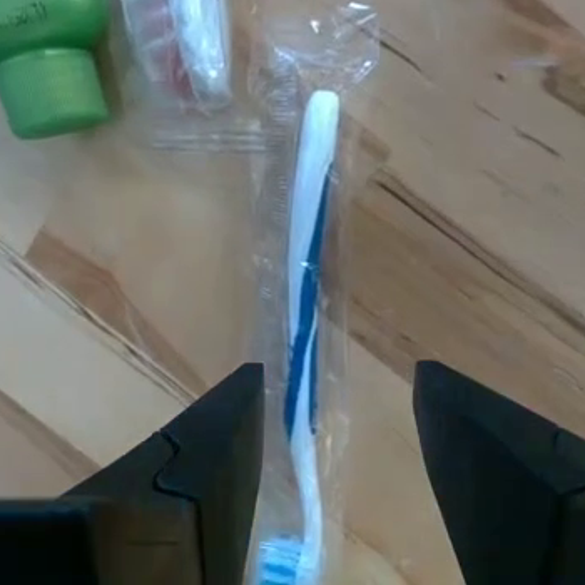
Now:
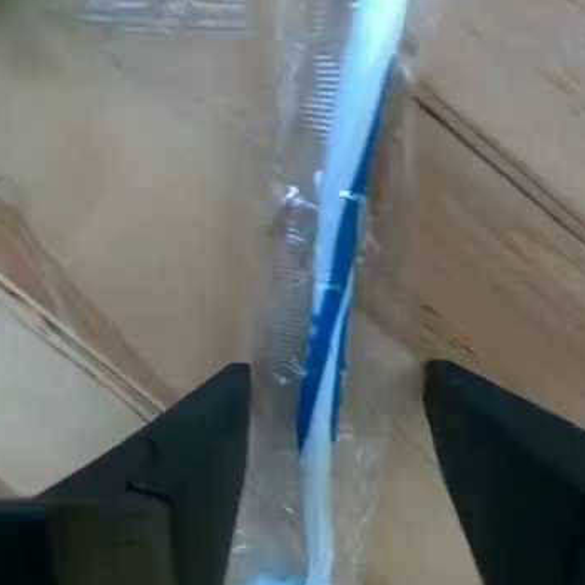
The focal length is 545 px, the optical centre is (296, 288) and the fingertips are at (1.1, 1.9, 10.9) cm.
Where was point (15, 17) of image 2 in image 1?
[110, 145]
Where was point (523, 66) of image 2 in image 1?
[466, 165]
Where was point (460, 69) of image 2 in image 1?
[419, 168]
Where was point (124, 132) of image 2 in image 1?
[181, 219]
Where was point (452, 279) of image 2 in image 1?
[422, 317]
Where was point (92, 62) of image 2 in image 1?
[161, 174]
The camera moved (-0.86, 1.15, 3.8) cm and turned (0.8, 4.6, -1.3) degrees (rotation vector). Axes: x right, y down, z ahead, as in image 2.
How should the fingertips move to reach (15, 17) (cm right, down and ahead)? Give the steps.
Same point in image 1: (110, 145)
Lens distortion: small
Without the rotation = (110, 145) rotated by (-0.8, -4.6, 1.3) degrees = (64, 144)
Parallax in y = 144 - 17 = 127 px
Pixels from centre = 144 - 288 = -144 px
Depth = (focal length × move down - pixels from centre × move ahead) / parallax = (545 × 1.15 - (-144) × 3.8) / 127 = (626.75 - (-547.2)) / 127 = 1173.95 / 127 = 9.2 cm
Right of the camera = (x - centre x) × depth / focal length = (15 - 296) × 9.2 / 545 = -4.7 cm
Down from the camera = (y - centre y) × depth / focal length = (17 - 288) × 9.2 / 545 = -4.6 cm
Offset = (right, down, depth) - fingertips = (-4.7, -4.6, 9.2) - (1.1, 1.9, 10.9) = (-5.8, -6.5, -1.7) cm
Between the fingers? no
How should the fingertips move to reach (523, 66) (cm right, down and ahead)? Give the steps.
Same point in image 1: (466, 165)
Lens distortion: small
Without the rotation = (466, 165) rotated by (-0.8, -4.6, 1.3) degrees = (421, 179)
Parallax in y = 179 - 66 = 113 px
Pixels from centre = 179 - 288 = -109 px
Depth = (focal length × move down - pixels from centre × move ahead) / parallax = (545 × 1.15 - (-109) × 3.8) / 113 = (626.75 - (-414.2)) / 113 = 1040.95 / 113 = 9.2 cm
Right of the camera = (x - centre x) × depth / focal length = (523 - 296) × 9.2 / 545 = 3.8 cm
Down from the camera = (y - centre y) × depth / focal length = (66 - 288) × 9.2 / 545 = -3.7 cm
Offset = (right, down, depth) - fingertips = (3.8, -3.7, 9.2) - (1.1, 1.9, 10.9) = (2.7, -5.6, -1.7) cm
Between the fingers? no
